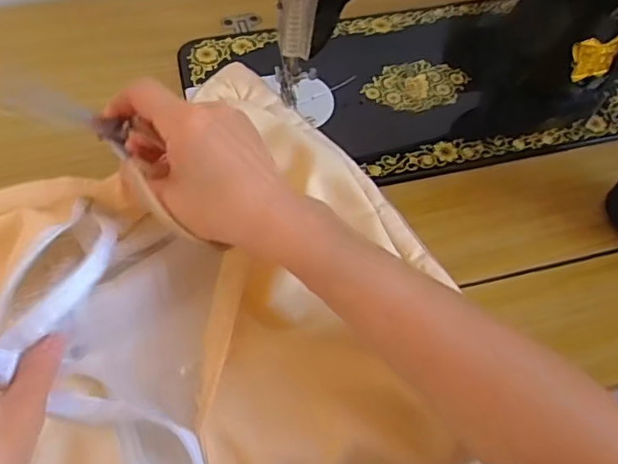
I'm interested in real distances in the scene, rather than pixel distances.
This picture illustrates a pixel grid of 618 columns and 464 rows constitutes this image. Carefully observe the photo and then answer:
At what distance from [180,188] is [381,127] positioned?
526mm

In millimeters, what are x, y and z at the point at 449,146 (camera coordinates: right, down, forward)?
(108, -68, 463)

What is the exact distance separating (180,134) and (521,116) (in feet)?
1.117

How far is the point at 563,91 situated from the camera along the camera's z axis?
1.648 feet

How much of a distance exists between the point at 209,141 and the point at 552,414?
0.670ft

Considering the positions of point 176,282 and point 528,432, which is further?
point 176,282

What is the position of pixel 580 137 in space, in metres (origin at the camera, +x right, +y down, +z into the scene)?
(0.216, -0.078, 0.484)

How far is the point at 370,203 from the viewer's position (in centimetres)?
41.2

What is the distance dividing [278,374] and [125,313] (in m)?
0.098

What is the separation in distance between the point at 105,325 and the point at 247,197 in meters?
0.131

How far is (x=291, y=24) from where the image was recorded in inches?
15.39

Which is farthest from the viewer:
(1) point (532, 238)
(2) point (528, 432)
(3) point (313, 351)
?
(1) point (532, 238)

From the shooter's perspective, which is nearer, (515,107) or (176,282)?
(176,282)

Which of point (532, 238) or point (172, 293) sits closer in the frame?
point (172, 293)

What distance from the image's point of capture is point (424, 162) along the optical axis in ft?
1.502

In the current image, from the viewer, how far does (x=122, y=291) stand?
35.8cm

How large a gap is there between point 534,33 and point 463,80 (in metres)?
0.066

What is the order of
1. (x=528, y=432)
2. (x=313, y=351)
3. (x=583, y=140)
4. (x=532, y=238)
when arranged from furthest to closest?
(x=583, y=140) > (x=532, y=238) > (x=313, y=351) > (x=528, y=432)

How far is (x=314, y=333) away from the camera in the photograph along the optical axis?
0.348 meters

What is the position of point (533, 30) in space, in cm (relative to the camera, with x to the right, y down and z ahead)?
(18.0, -16.3, 46.9)

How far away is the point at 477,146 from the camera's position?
0.469 m

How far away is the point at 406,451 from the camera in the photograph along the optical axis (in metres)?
0.350

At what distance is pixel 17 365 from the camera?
1.048 ft
